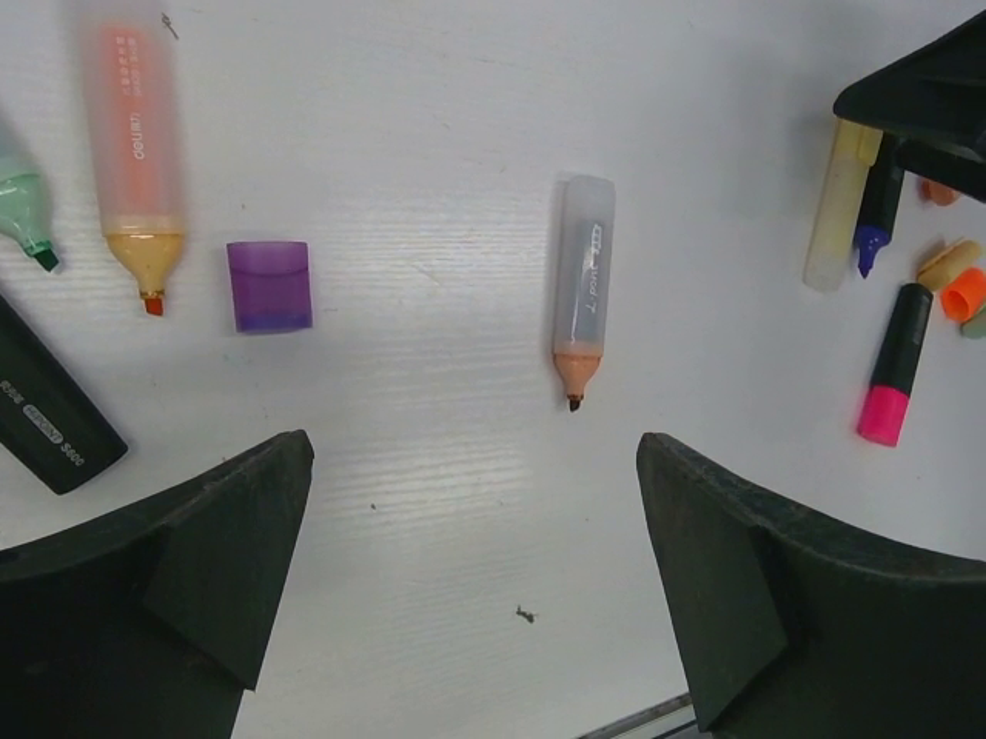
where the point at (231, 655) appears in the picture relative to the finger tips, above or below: Below
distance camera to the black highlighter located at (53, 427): 17.9 centimetres
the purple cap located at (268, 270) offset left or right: Left: 7.1 centimetres
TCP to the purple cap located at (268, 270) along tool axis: 7.6 centimetres
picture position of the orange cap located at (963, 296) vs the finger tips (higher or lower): Higher
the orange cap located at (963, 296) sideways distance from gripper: Right: 31.7 centimetres
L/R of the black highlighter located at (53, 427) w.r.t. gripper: Left
